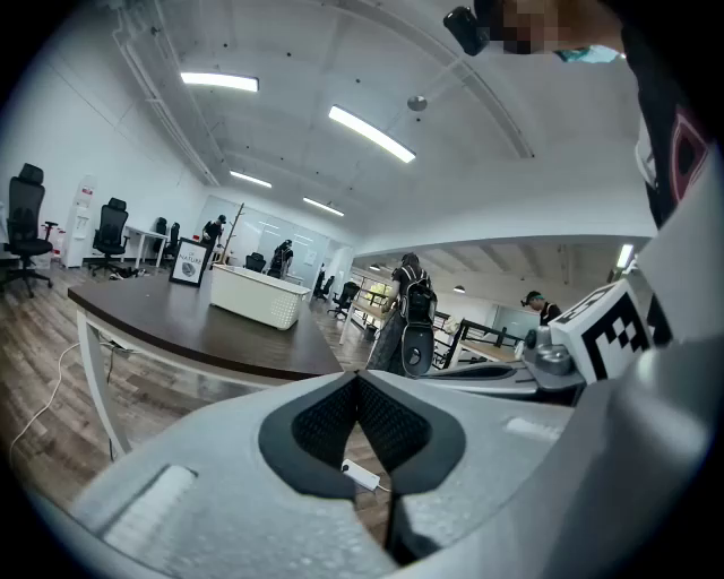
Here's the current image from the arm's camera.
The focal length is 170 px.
(1) Say whether the basket at (258, 296) sits closer to the lens than point (261, 234) does.
Solution: Yes
(2) Guess how far point (223, 189) is from the lens.
Solution: 4.08 metres from the camera.
(3) Looking at this photo, what's the depth of point (330, 208)?
Solution: 4.57 metres from the camera.
